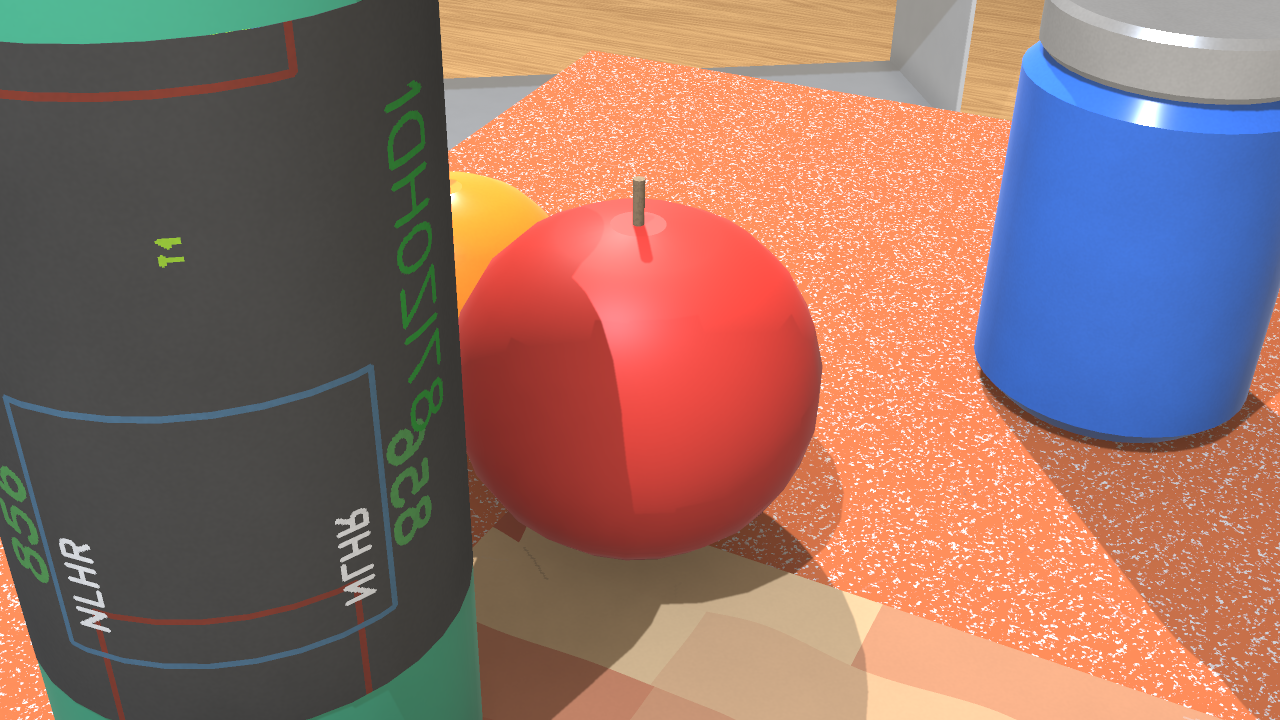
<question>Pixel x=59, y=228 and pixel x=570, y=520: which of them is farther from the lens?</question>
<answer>pixel x=570, y=520</answer>
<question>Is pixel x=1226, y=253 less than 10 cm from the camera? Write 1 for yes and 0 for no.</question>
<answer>0</answer>
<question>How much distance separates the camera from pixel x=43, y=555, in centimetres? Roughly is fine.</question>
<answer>20 cm</answer>
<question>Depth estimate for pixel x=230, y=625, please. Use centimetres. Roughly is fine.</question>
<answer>20 cm</answer>
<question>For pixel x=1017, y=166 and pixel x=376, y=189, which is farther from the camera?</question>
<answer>pixel x=1017, y=166</answer>
